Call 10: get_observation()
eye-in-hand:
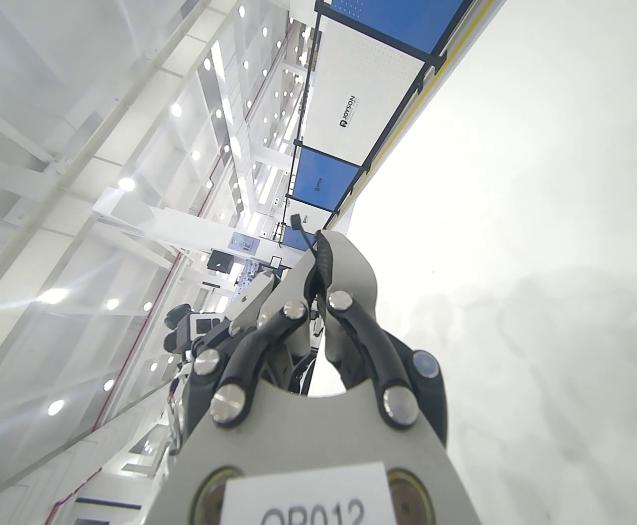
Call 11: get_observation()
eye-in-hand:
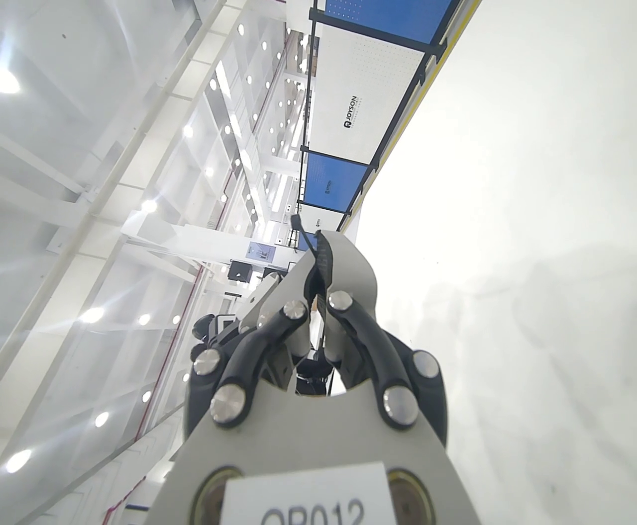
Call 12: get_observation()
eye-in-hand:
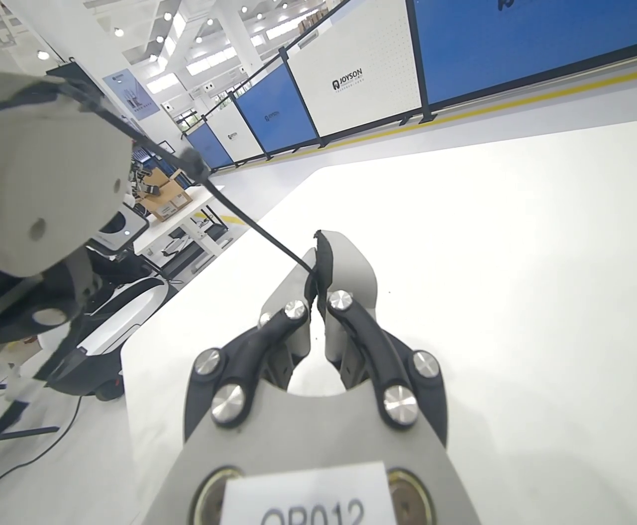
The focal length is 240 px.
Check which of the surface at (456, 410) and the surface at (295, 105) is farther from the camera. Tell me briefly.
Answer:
The surface at (295, 105), it's more distant.
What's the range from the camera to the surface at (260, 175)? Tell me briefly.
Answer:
It's roughly 10 ft from the lens.
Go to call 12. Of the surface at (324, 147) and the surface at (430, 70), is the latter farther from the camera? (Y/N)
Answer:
N
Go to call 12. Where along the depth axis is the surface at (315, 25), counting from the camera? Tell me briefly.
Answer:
Close to 7 ft.
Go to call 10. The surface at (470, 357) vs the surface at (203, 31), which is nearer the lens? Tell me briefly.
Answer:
That would be the surface at (470, 357).
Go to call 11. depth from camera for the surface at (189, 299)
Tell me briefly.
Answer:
22 ft or so.
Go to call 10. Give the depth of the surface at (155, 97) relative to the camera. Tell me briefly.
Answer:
The depth is 15 ft.
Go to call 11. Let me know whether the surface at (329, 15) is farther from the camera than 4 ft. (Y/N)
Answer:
Y
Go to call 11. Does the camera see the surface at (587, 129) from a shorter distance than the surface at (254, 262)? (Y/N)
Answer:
Y
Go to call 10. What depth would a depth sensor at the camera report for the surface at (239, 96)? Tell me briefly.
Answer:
It's about 21 ft away.
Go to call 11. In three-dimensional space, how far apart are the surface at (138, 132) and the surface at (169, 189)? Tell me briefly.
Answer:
Straight line: 4 ft.
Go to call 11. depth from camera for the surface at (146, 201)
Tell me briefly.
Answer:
Close to 15 ft.
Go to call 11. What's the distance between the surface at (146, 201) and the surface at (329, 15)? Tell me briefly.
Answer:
About 16 ft.
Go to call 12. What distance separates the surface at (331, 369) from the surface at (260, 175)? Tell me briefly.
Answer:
Looks like 11 ft.
